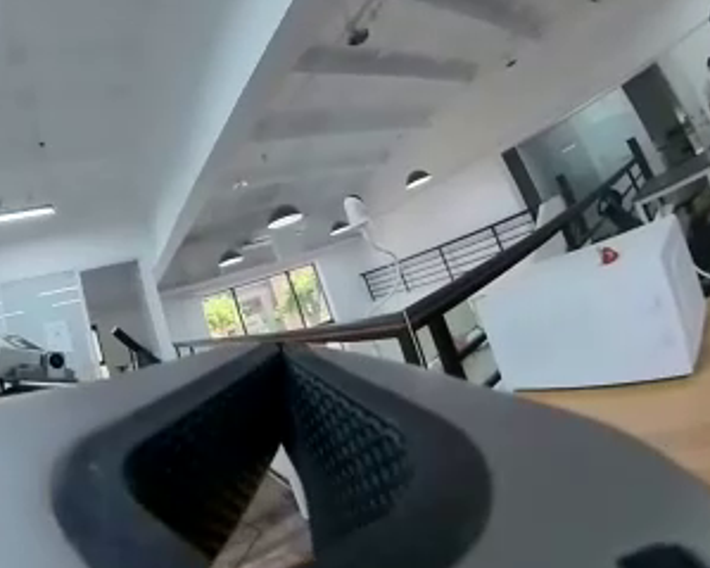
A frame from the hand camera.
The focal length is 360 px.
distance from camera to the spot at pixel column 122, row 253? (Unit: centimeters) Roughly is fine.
453 cm
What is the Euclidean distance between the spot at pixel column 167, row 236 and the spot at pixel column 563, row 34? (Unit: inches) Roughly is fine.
262 in
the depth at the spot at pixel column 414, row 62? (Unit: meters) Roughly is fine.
4.59 m
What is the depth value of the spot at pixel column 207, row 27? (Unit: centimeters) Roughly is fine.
160 cm
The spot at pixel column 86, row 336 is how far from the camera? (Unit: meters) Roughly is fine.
4.15 m
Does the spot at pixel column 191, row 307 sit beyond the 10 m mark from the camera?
no
